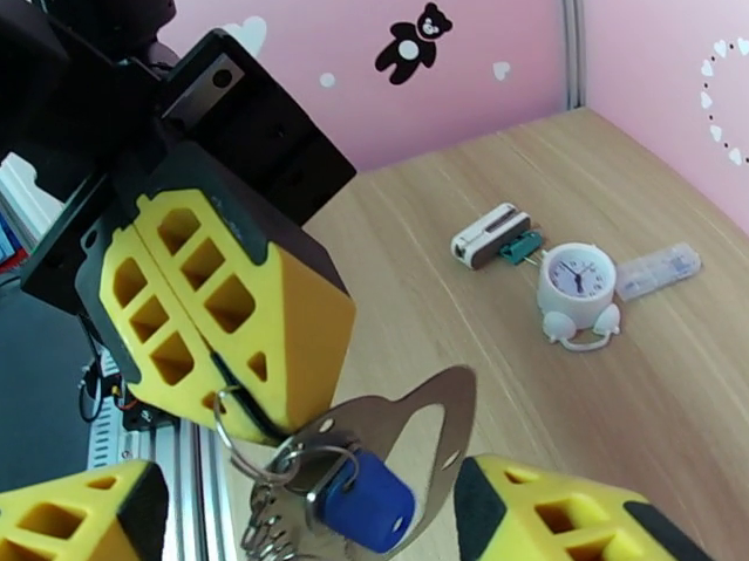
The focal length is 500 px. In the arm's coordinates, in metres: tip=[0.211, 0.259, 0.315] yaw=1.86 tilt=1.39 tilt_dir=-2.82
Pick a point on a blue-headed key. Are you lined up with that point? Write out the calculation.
Blue-headed key: at (365, 506)
Where the gripper would land if lowered straight down: (326, 500)
Offset right in the image ~ 0.008 m
Offset up in the image ~ 0.002 m
Image right, in the arm's axes = (cos(yaw), sin(yaw)) = (cos(1.86), sin(1.86)) = (-0.285, 0.958)
Image up, in the arm's axes = (-sin(yaw), cos(yaw)) = (-0.958, -0.285)
Move = offset right * image right + offset up * image up = 0.008 * (-0.285, 0.958) + 0.002 * (-0.958, -0.285) = (-0.004, 0.007) m
Target = tip + move = (0.211, 0.259) + (-0.004, 0.007) = (0.207, 0.266) m
Distance to move = sqrt((-0.004)**2 + 0.007**2) = 0.008 m
Lined up (within 0.02 m)? 0.008 < 0.02, so yes
